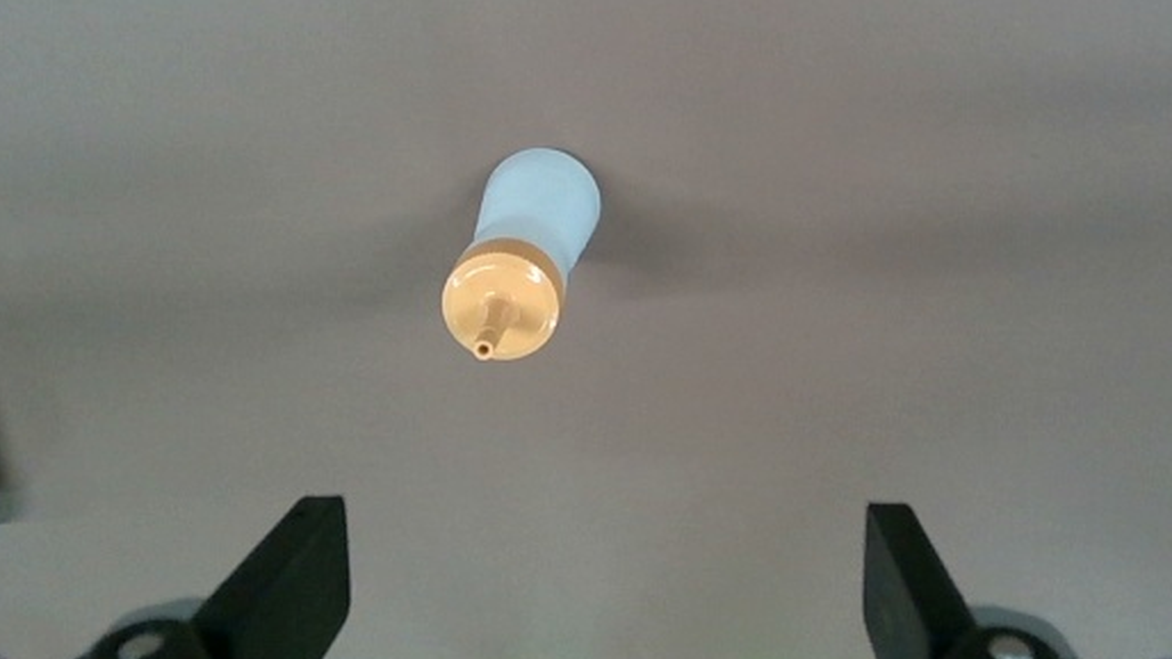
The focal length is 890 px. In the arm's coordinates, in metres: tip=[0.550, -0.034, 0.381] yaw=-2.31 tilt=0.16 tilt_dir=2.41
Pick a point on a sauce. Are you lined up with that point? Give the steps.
Sauce: pixel (521, 261)
Spot straight below the gripper: (645, 125)
Offset right in the image ≈ -0.053 m
Offset up in the image ≈ -0.029 m
Image right, in the arm's axes = (cos(yaw), sin(yaw)) = (cos(-2.31), sin(-2.31)) = (-0.674, -0.739)
Image up, in the arm's axes = (-sin(yaw), cos(yaw)) = (0.739, -0.674)
Move = offset right × image right + offset up × image up = -0.053 × (-0.674, -0.739) + (-0.029) × (0.739, -0.674) = (0.014, 0.059) m
Target = tip + move = (0.550, -0.034) + (0.014, 0.059) = (0.564, 0.025) m
Distance to move = √(0.014² + 0.059²) = 0.061 m
Lined up (within 0.02 m)? 0.061 ≥ 0.02, so no
